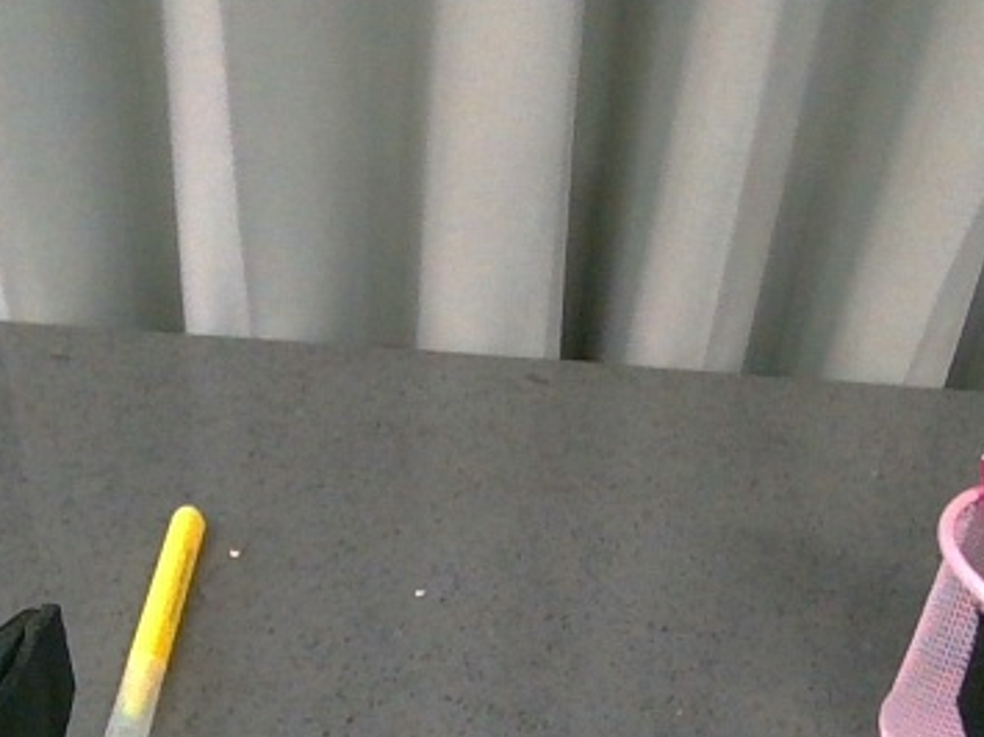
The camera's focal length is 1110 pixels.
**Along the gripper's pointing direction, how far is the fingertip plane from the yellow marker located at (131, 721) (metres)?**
0.220 metres

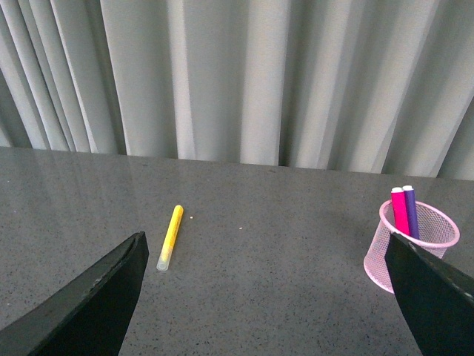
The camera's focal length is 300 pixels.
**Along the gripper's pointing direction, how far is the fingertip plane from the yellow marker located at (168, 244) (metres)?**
0.249 metres

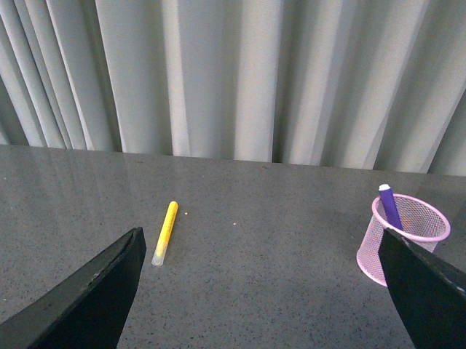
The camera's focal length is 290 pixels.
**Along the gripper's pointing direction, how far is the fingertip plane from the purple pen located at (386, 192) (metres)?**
0.240 metres

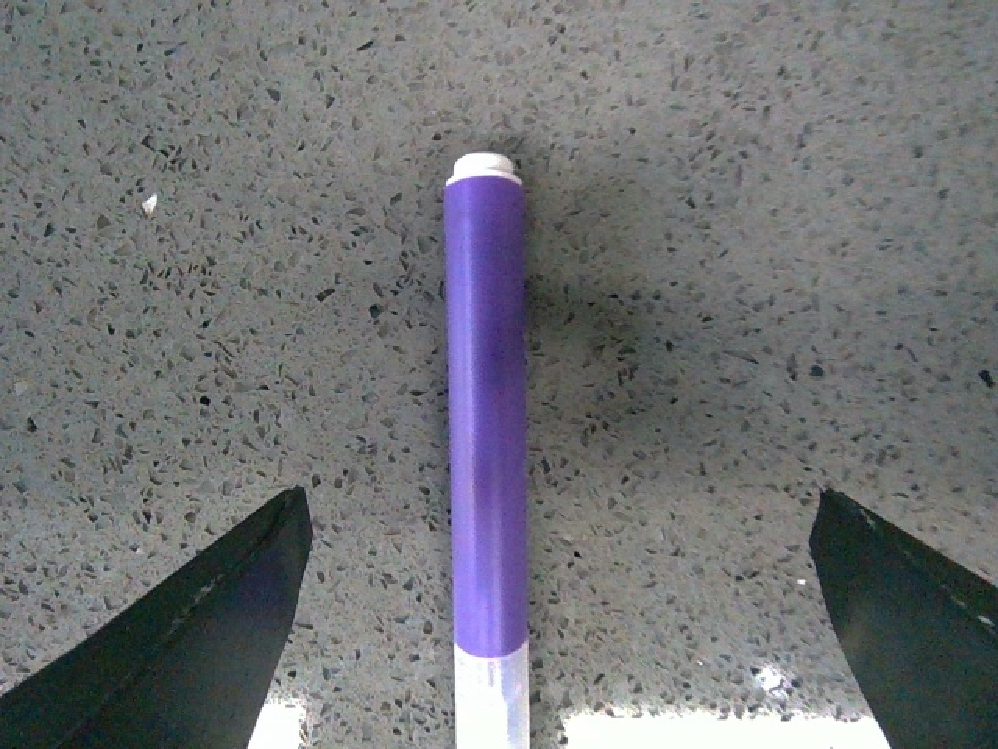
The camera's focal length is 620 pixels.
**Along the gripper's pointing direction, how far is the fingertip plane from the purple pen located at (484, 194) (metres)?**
0.041 metres

